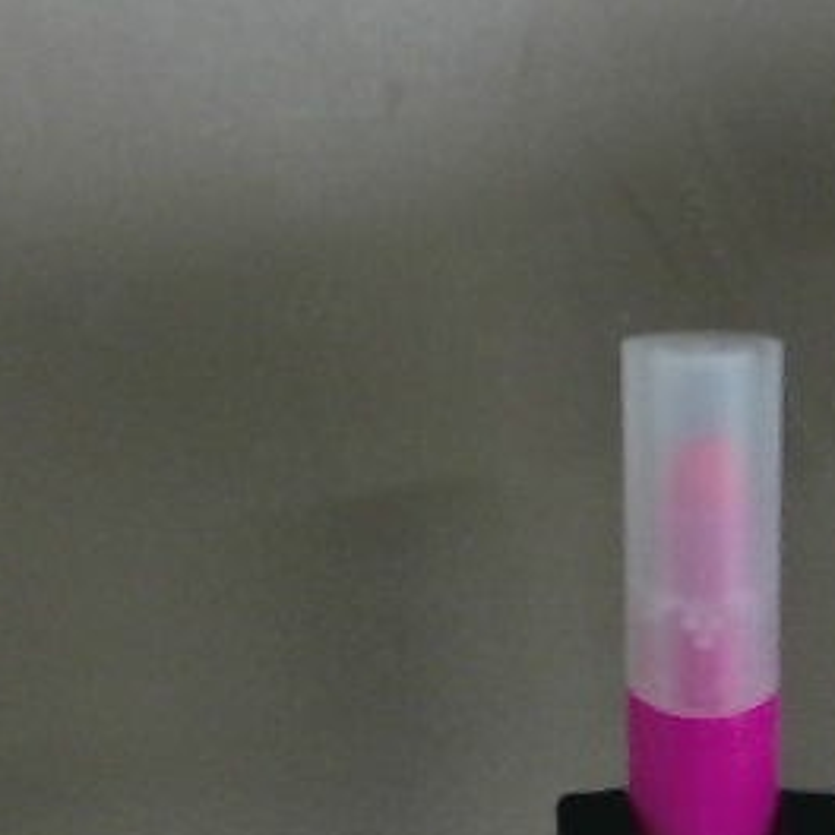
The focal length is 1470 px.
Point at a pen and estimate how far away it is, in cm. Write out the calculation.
Location: (700, 396)
Edges: (630, 722), (776, 722)
Size in pixels = 776 - 630 = 146 px
Actual size: about 1.5 cm
Depth = focal length * actual size / size in pixels = 1470 * 1.5 / 146 = 15.1 cm
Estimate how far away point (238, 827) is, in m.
0.202
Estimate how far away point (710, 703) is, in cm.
14.5
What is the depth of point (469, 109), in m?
0.191
